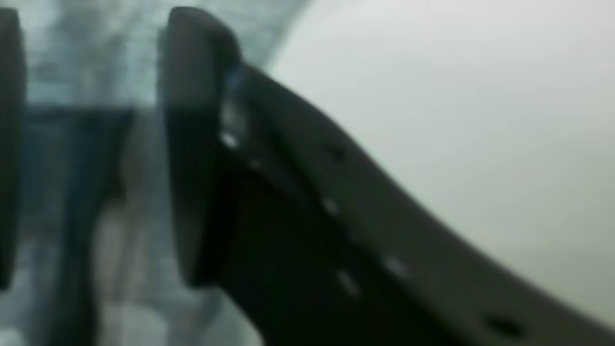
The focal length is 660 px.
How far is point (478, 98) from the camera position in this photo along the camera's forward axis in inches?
5.68

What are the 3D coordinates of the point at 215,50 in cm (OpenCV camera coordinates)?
(-1.2, -1.6, 8.6)

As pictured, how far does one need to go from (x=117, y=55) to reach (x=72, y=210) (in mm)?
29

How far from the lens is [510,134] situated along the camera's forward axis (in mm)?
149

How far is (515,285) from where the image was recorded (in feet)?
0.221

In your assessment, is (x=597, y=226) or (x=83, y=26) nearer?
(x=83, y=26)

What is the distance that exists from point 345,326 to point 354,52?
75mm

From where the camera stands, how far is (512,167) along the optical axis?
0.496ft

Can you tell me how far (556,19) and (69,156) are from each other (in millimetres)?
99

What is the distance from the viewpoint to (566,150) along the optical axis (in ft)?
0.502

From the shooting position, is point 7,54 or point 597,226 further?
point 597,226

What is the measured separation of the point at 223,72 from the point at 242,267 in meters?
0.026

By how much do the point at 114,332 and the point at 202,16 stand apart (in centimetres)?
6.5

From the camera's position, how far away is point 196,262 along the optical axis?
9.3 centimetres

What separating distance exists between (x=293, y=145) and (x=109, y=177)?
0.158 feet

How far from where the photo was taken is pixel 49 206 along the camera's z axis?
0.110 m

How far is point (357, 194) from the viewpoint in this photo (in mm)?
74

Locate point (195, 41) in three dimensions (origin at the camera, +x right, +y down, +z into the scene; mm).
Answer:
(-15, -18, 90)

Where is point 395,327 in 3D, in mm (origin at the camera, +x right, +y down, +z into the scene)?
(7, 13, 64)

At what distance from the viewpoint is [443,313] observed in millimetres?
60
